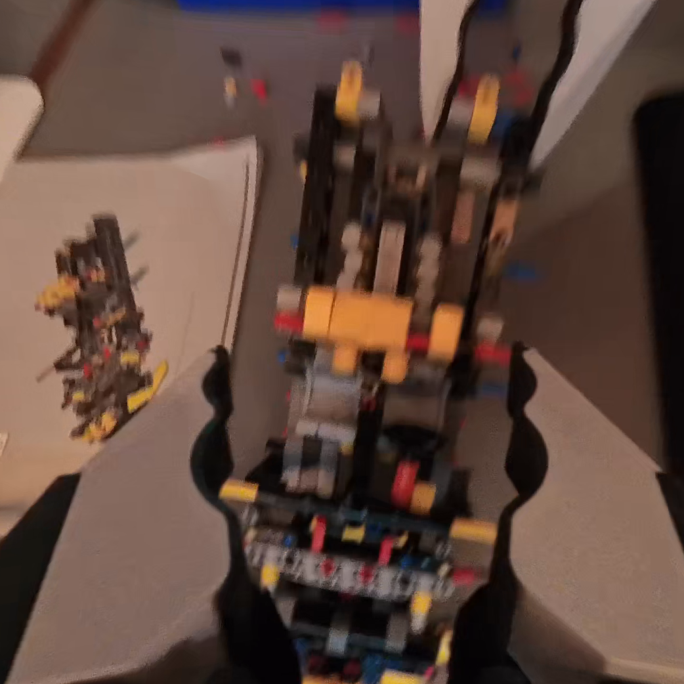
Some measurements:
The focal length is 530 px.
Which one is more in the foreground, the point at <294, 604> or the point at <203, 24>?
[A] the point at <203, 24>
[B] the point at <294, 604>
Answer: [B]
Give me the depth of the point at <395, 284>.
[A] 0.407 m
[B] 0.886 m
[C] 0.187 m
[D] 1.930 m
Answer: [C]
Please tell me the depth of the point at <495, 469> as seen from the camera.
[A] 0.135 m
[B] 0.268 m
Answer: [B]
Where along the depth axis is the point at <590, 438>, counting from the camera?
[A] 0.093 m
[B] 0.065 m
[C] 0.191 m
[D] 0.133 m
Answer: [A]
